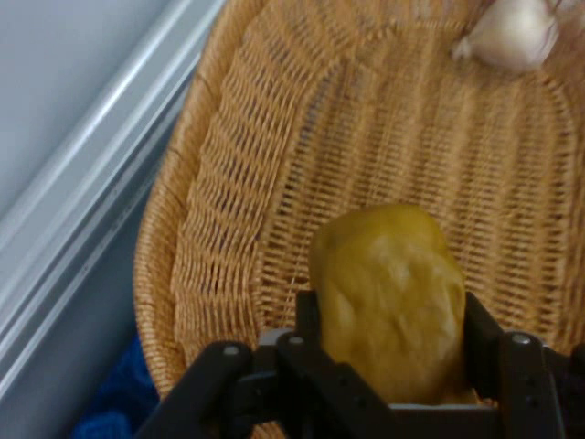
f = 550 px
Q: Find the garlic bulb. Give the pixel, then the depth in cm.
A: (511, 36), 33 cm
